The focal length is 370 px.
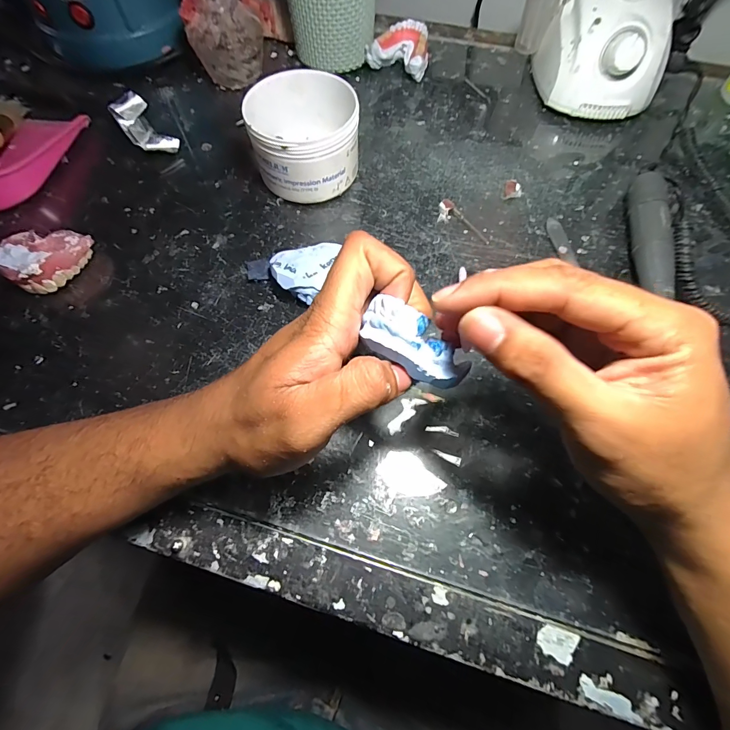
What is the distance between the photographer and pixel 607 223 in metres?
0.323

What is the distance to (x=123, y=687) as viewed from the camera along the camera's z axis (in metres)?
0.367

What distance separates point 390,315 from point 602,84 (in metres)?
0.371

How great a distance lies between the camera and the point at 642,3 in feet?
1.071

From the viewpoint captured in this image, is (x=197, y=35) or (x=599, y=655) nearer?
(x=599, y=655)

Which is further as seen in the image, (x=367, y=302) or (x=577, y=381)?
(x=367, y=302)

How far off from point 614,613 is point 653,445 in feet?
0.452

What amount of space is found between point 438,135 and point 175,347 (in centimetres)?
32.0

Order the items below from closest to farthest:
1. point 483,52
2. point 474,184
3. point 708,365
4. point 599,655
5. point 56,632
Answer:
1. point 708,365
2. point 599,655
3. point 474,184
4. point 483,52
5. point 56,632

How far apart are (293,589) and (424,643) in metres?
0.078

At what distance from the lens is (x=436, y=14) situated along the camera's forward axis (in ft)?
1.538

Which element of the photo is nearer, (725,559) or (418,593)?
(725,559)

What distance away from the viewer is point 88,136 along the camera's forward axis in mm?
361

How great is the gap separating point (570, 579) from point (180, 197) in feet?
1.354

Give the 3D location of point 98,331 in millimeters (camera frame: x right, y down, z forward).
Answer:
(-200, -25, 277)

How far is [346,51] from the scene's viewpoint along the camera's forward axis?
390mm

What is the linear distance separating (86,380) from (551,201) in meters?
0.405

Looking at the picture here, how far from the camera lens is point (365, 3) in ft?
1.206

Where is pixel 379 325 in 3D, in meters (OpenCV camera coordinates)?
(0.007, -0.017, 0.165)

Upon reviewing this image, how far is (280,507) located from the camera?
0.746ft

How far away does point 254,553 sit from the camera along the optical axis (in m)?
0.219

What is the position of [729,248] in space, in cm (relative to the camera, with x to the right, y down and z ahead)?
(30.4, -9.7, 30.9)

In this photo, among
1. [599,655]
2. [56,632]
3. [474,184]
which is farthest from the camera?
[56,632]
